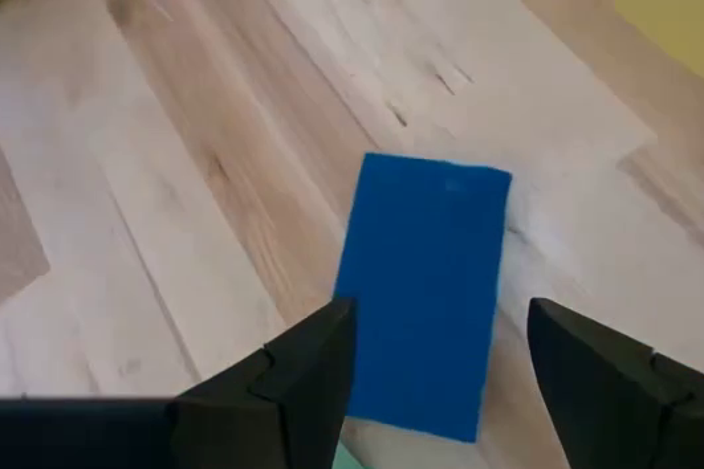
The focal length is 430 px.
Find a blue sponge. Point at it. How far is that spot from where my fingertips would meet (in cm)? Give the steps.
Where the fingertips would meet: pixel (446, 314), depth ≈ 10.9 cm
Blue sponge: pixel (419, 269), depth ≈ 16.2 cm
Forward = object depth - fingertip depth = 16.2 - 10.9 = 5.3 cm
Right of the fingertips ≈ -0.5 cm
Down from the fingertips ≈ -0.8 cm
Total distance = √(forward² + right² + down²) = √(5.3² + (-0.5)² + (-0.8)²) = 5.4 cm
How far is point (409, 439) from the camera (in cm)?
16.7
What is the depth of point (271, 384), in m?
0.063
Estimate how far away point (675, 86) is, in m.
0.184
